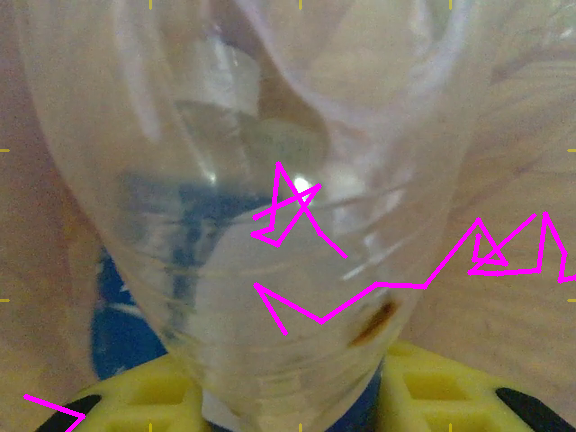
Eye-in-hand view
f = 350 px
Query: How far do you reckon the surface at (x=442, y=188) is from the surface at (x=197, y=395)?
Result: 0.276 m
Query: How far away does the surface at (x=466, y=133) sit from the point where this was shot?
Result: 0.298 m
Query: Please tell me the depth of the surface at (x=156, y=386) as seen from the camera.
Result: 0.071 m
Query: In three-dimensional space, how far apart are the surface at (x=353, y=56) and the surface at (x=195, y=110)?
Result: 0.137 m
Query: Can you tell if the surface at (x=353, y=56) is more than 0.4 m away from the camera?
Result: nope
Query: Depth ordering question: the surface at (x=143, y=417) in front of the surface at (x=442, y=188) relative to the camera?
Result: yep
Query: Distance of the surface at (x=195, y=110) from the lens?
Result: 0.243 m
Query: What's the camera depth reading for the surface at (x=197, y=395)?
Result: 0.064 m
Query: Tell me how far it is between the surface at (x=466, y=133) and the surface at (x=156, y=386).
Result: 0.307 m
